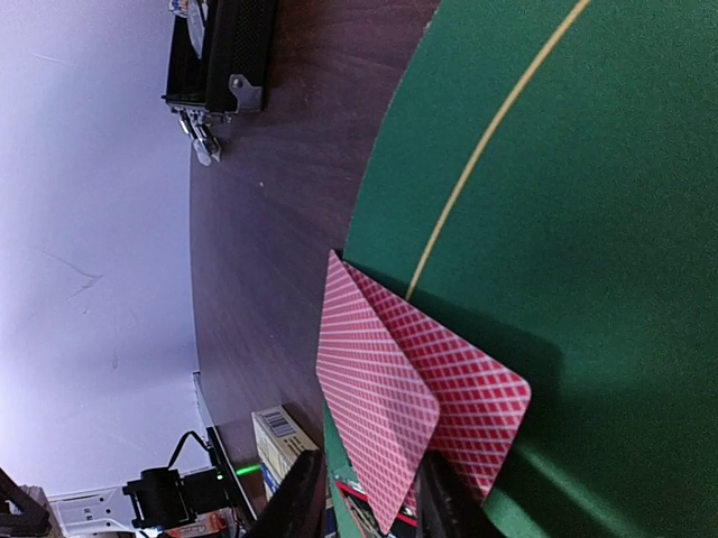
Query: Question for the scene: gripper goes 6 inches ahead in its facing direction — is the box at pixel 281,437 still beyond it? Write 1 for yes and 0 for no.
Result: 0
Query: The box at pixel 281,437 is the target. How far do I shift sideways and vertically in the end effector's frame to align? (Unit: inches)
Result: Left 1.9 inches and down 3.1 inches.
